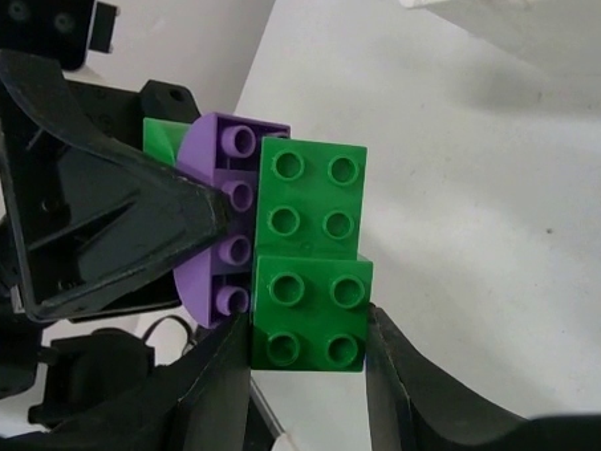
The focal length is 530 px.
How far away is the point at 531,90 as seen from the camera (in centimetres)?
27.3

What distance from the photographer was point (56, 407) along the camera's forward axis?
0.38m

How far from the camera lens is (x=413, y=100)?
356 millimetres

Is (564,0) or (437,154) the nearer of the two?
(564,0)

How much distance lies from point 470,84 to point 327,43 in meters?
0.20

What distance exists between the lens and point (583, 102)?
246mm

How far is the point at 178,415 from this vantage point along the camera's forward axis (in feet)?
0.26

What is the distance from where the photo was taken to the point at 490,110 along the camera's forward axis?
0.29 meters

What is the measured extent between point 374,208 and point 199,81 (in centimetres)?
39.8

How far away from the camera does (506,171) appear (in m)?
0.28

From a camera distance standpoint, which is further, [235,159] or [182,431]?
[235,159]

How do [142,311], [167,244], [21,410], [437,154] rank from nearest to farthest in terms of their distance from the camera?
1. [167,244]
2. [142,311]
3. [437,154]
4. [21,410]

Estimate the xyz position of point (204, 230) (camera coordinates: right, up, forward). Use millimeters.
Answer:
(-26, -1, 145)

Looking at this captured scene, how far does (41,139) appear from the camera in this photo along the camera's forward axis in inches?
7.50

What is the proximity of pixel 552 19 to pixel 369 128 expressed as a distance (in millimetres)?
202

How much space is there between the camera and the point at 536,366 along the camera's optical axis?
0.23 meters

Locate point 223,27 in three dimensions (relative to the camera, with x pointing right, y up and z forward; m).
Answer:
(-0.094, 0.244, 0.663)

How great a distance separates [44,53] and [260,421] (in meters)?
0.30

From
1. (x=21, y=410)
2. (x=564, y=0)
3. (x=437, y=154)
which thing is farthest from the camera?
(x=21, y=410)

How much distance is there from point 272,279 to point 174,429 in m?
0.07

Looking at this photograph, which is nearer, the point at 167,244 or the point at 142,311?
the point at 167,244

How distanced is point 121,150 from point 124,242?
0.03 metres

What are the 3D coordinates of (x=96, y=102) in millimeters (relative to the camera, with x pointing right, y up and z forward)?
(-88, 53, 232)
